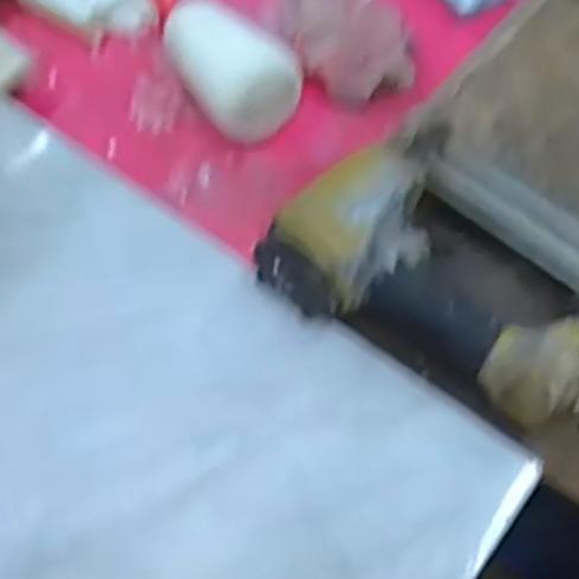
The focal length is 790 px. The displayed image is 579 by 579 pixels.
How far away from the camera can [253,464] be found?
449 millimetres

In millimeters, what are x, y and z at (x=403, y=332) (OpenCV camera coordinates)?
(68, 26, 472)

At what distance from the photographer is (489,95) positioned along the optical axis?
0.58m

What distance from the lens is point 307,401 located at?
0.46m

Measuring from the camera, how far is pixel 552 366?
0.42 meters

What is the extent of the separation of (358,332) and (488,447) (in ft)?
0.34

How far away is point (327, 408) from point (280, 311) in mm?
66

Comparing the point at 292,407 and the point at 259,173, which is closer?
the point at 292,407

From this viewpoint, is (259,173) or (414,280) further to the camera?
(259,173)

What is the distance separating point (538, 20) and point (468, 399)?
0.32 m

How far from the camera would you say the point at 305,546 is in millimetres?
427

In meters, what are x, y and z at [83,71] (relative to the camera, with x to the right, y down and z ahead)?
(-0.148, -0.157, 0.606)

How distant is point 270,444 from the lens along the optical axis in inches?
17.84

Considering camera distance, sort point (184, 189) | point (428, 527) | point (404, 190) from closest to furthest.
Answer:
point (428, 527) < point (404, 190) < point (184, 189)

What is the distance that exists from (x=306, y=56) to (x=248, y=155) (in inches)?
3.09

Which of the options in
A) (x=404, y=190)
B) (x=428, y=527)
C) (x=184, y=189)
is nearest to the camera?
(x=428, y=527)

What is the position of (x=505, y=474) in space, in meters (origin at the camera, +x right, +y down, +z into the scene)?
(0.121, 0.104, 0.434)

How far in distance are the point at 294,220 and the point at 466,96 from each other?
205mm

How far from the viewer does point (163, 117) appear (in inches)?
23.02

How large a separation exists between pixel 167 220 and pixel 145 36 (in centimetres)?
19.3

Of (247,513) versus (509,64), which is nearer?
(247,513)

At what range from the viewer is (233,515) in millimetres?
437

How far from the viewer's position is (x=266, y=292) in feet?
1.60
